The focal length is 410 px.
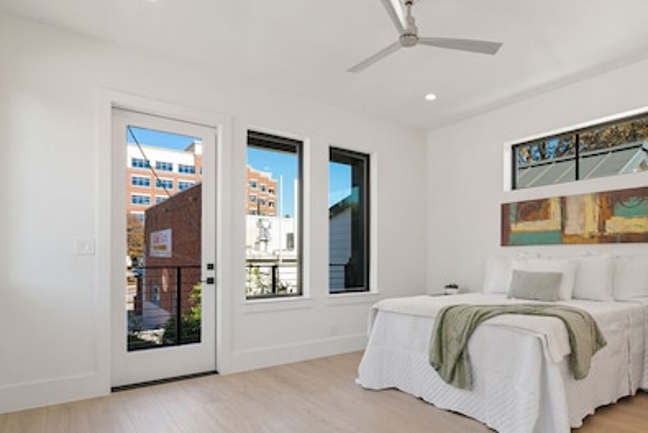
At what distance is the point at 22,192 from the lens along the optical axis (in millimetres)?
3262

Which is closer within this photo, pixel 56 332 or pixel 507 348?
pixel 507 348

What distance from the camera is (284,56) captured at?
12.2ft

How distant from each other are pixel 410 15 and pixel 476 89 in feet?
5.53

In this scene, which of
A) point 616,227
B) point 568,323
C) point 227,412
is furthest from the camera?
point 616,227

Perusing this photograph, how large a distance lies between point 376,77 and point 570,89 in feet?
6.33

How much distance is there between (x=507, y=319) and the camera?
2.43 m

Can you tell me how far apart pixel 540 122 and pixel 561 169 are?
56 cm

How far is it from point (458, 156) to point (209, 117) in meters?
2.97

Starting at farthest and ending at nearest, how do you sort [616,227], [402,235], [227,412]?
1. [402,235]
2. [616,227]
3. [227,412]

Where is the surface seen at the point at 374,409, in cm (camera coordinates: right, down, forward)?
(38, 141, 281)

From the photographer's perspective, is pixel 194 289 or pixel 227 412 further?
pixel 194 289

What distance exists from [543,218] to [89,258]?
4.15 meters

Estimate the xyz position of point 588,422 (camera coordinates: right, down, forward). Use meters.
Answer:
(1.77, 1.37, 2.39)

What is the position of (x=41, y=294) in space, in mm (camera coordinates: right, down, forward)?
(-2045, 601, 3238)

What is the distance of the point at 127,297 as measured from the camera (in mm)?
3617

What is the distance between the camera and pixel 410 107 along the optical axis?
4.74m

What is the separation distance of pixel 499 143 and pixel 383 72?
1.69 metres

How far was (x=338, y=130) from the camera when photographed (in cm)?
484

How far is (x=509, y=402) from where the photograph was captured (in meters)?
2.24

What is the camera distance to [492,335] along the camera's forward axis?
244cm

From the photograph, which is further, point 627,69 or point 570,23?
point 627,69

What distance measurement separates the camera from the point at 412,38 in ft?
8.75
